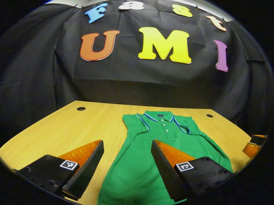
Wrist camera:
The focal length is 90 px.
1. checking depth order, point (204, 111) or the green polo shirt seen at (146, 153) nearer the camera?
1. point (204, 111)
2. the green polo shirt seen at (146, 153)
2
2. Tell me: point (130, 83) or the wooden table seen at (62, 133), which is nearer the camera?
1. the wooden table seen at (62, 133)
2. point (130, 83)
1
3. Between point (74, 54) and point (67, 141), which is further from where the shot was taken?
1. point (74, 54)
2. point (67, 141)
1
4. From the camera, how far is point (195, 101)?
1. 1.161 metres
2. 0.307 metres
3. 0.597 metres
3
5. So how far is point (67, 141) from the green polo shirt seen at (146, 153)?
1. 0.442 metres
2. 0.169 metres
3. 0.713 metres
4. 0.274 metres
4
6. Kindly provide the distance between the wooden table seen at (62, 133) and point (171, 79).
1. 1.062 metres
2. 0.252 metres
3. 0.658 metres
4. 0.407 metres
3
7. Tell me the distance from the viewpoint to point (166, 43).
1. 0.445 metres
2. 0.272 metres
1
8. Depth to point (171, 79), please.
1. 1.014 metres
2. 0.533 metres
2
